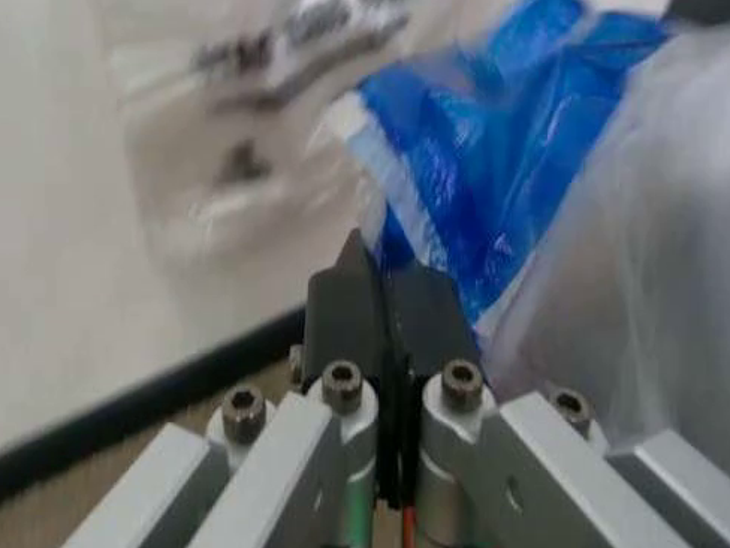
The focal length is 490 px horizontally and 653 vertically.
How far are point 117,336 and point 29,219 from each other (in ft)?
0.397

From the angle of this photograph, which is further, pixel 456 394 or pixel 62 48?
pixel 62 48

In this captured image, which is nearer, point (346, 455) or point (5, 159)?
point (346, 455)

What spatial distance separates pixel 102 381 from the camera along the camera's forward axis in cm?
46.0

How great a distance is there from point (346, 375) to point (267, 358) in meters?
0.479

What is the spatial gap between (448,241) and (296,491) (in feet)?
0.246

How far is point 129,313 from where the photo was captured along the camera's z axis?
0.438 meters

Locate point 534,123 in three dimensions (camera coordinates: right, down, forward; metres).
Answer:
(0.049, -0.033, 0.143)

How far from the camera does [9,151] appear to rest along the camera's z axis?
1.059 ft

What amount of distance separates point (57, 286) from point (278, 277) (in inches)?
8.22

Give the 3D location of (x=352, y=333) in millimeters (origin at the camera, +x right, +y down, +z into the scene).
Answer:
(-3, 10, 107)

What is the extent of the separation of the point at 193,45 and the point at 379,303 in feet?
0.789

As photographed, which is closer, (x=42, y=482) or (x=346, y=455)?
(x=346, y=455)

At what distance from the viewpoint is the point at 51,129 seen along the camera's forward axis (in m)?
0.330

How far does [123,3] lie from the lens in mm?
270

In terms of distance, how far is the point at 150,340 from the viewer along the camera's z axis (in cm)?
46.6

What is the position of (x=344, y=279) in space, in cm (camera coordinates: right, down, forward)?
(-0.5, 0.1, 12.3)

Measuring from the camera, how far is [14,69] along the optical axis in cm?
30.1

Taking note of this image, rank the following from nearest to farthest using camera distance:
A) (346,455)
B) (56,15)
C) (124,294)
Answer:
(346,455) → (56,15) → (124,294)

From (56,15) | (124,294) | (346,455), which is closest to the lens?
(346,455)

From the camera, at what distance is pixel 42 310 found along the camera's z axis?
0.392 m

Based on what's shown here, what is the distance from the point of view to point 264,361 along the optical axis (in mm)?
558

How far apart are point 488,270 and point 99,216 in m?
0.350
